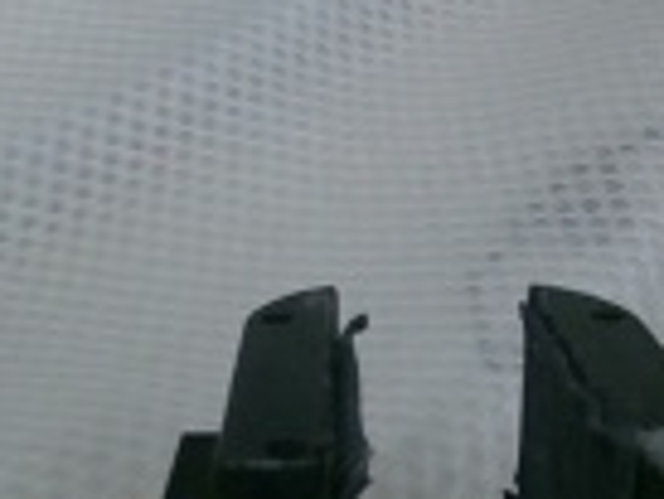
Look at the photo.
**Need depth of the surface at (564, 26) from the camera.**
20.2 cm

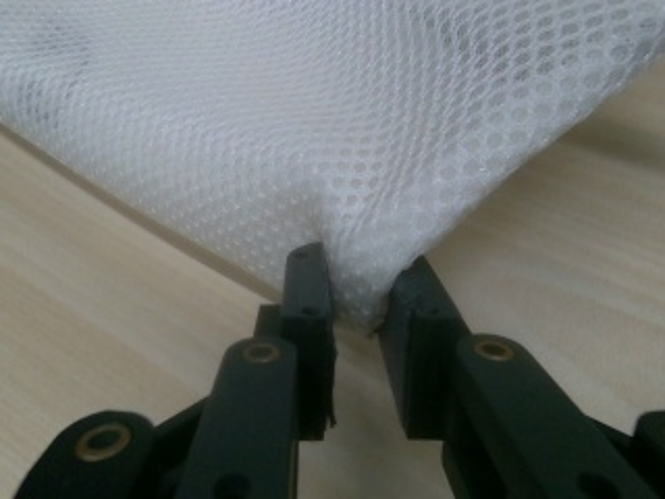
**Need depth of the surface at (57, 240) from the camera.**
16.0 cm

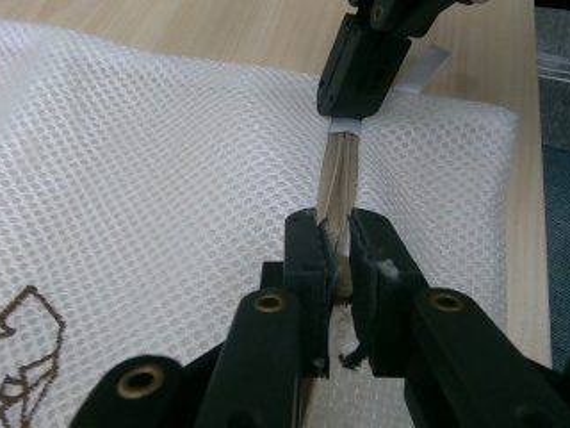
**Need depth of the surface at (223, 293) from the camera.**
14.1 cm

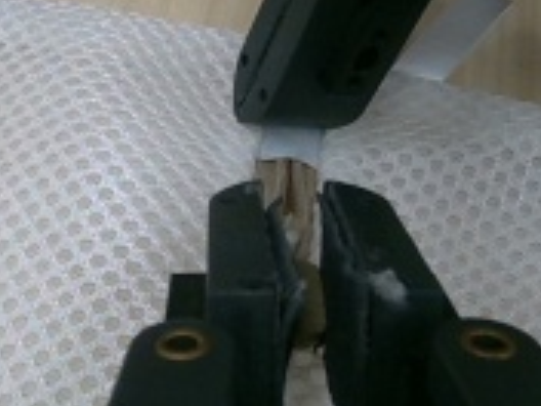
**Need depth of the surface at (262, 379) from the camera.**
7.4 cm

